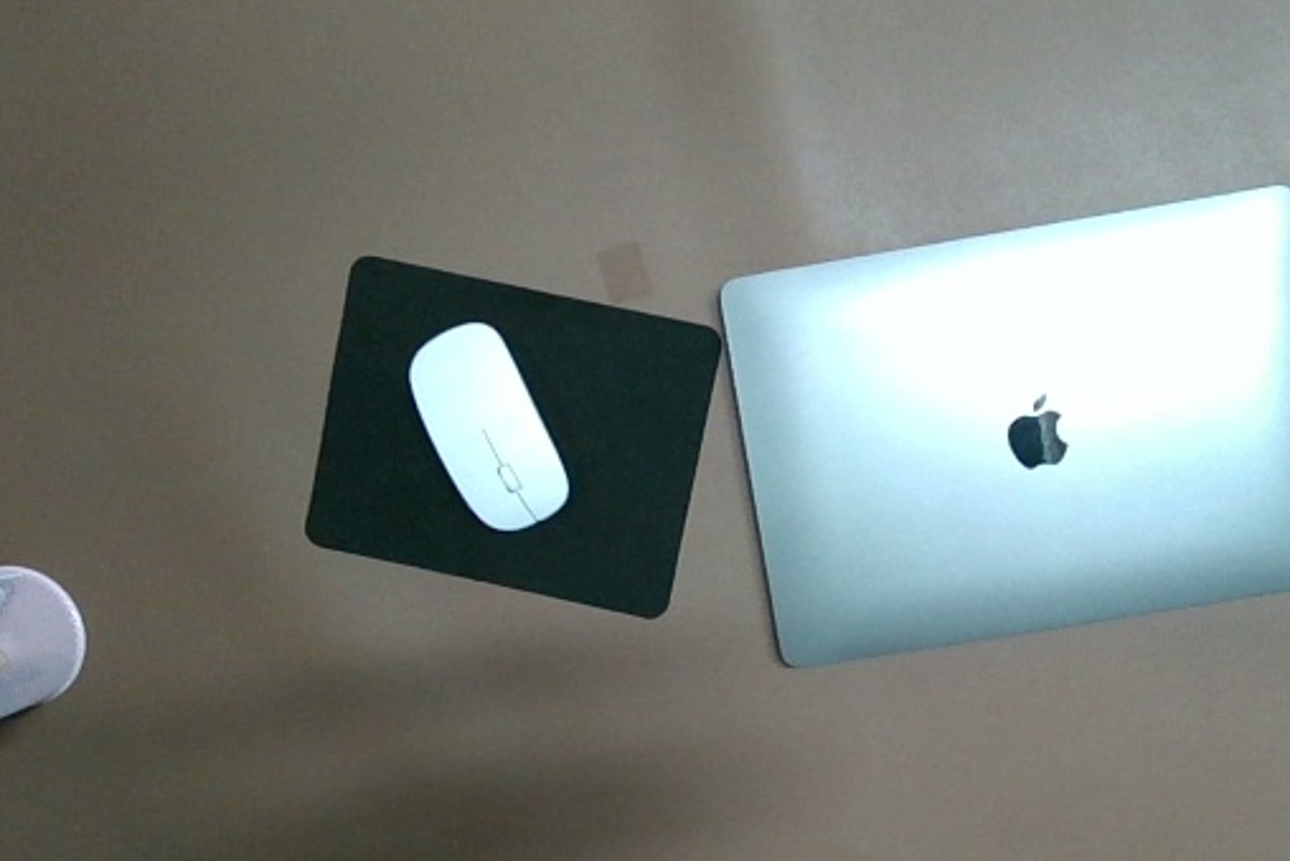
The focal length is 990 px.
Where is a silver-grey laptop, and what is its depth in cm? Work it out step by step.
Pixel: (1042, 427)
Endpoints: (1005, 234), (1070, 622)
Size in the image = √((1070 - 1005)² + (622 - 234)²) = 393 px
Physical size ≈ 20.9 cm
Depth = focal length × physical size / size in the image = 990 × 20.9 / 393 = 52.6 cm
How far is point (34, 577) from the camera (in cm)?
55.2
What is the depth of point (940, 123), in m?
0.514
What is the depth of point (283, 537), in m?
0.549
